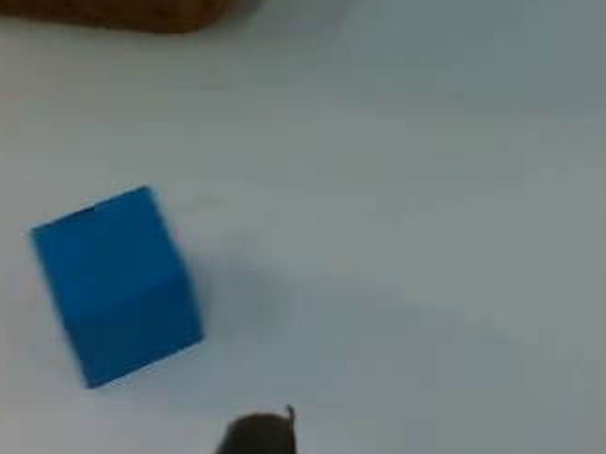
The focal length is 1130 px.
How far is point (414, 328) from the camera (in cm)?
45.8
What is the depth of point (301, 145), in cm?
52.7
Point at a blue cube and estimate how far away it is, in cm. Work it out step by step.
Position in the image: (117, 277)
Edge pixels: (89, 208), (150, 361)
Span in the image = √((150 − 89)² + (361 − 208)²) = 165 px
Real span ≈ 6.5 cm
Depth = focal length × real span / span in the image = 1130 × 6.5 / 165 = 44.5 cm
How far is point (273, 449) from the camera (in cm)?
10.5
